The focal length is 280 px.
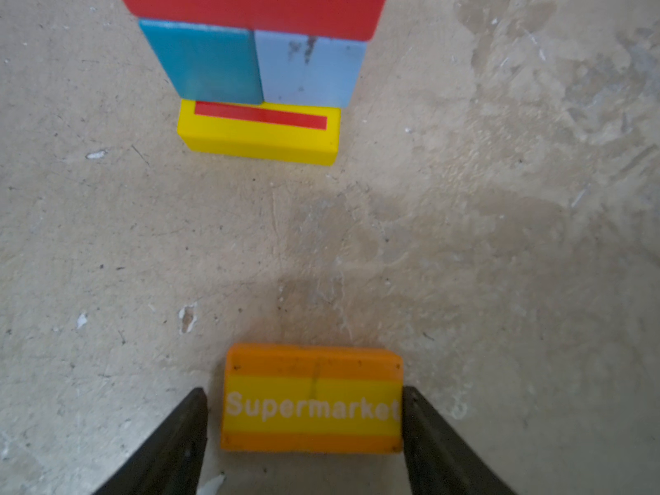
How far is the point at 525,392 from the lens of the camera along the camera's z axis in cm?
11.6

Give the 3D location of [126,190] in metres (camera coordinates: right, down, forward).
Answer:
(-0.080, -0.021, 0.101)

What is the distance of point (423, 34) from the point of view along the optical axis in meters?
0.128

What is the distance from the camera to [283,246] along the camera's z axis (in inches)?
4.25

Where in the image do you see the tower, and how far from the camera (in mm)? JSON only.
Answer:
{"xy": [263, 64], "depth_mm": 79}

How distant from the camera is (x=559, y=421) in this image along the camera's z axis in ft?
0.381

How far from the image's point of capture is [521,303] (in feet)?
0.393

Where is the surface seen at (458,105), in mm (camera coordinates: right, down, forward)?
(55, -58, 126)

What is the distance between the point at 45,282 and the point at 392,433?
0.133 meters

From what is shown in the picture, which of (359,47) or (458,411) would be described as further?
(458,411)

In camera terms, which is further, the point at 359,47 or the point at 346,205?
the point at 346,205

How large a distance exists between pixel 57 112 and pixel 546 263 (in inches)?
8.14

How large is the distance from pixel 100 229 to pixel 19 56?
78mm

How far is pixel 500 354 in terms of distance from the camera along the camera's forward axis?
116 millimetres

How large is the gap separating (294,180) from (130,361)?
0.088 m

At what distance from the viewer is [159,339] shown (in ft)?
0.318

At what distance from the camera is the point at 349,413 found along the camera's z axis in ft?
0.298
